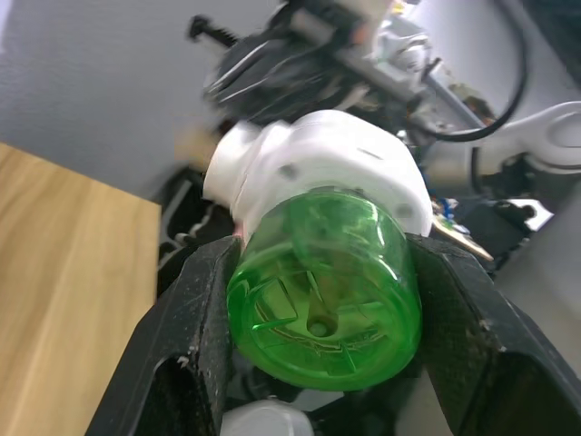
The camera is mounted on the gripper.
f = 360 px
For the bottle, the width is 4.2 centimetres.
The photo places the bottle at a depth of 7.7 centimetres.
